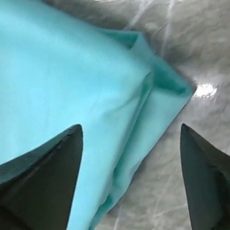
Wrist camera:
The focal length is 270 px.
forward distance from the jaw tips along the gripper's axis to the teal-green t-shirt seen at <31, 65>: 0.072 m
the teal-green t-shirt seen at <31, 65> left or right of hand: left
